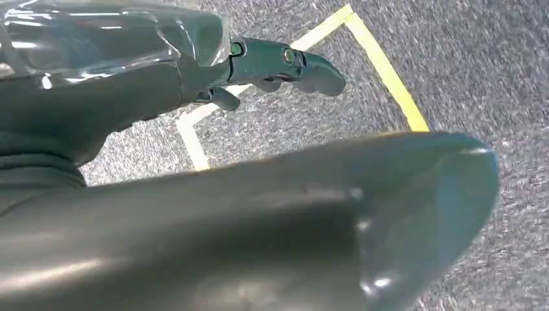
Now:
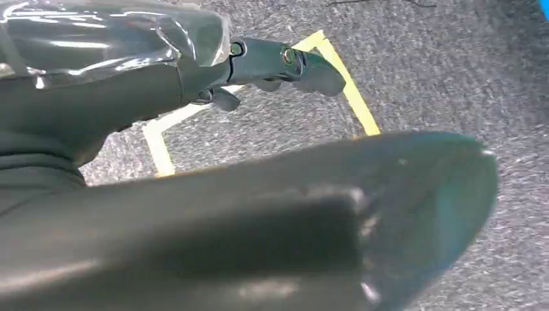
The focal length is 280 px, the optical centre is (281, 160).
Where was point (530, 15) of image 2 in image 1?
out of view
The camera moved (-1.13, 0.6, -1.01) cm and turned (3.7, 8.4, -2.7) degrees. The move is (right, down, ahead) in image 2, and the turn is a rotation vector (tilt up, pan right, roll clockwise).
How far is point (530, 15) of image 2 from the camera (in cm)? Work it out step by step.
Same point in image 1: out of view, so can't triangulate
Estimated depth ≈ 26.2 cm
